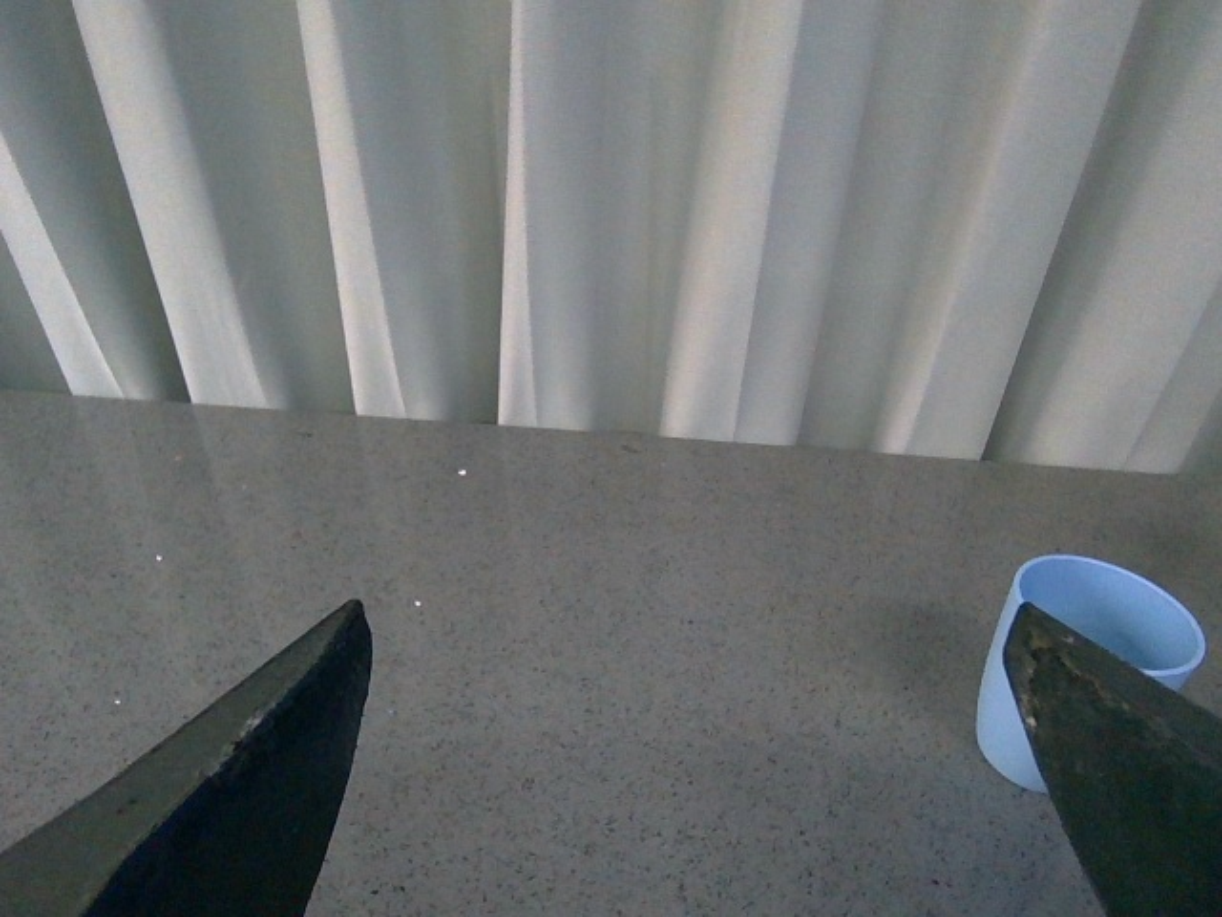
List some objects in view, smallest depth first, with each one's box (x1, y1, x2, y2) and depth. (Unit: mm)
- light blue cup: [976, 556, 1207, 793], 367 mm
- white curtain: [0, 0, 1222, 472], 562 mm

